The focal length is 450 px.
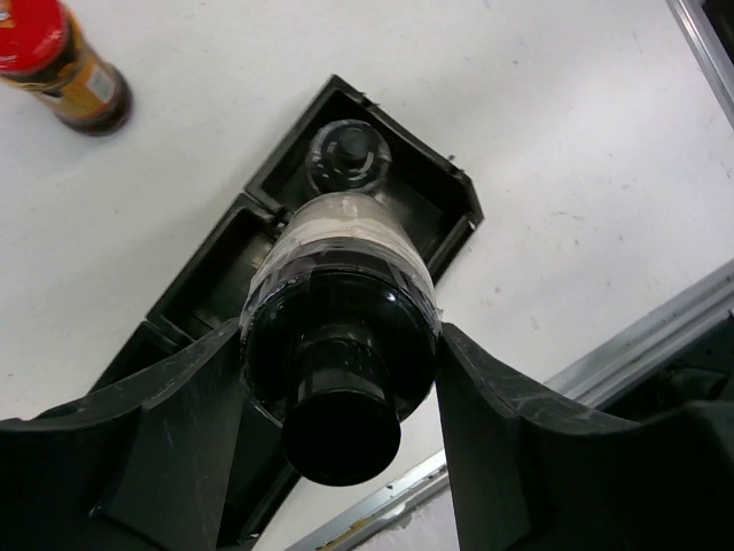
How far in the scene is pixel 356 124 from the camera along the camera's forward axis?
0.315 m

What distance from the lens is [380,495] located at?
43.4 cm

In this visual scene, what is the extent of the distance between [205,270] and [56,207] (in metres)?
0.163

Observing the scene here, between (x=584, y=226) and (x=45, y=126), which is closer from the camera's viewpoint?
(x=45, y=126)

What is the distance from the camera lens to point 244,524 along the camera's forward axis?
0.373m

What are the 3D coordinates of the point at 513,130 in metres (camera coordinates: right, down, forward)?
(0.158, -0.153, 0.458)

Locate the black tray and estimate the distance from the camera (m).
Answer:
(461, 209), 0.409 m

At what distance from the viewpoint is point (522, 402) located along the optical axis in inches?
3.18

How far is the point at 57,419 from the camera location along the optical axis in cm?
6.8

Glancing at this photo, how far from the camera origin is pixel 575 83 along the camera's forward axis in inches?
18.46

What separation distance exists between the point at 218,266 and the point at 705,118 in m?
0.537

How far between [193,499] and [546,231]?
0.439 meters

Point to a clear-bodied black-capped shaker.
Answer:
[341,287]

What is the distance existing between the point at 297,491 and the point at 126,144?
35.8 centimetres

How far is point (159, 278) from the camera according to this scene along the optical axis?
410mm

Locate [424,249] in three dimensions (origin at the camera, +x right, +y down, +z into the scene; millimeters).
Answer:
(64, -29, 437)

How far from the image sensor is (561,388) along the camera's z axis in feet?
1.503

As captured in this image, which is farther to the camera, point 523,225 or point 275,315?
point 523,225

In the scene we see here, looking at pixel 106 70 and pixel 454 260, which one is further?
pixel 454 260
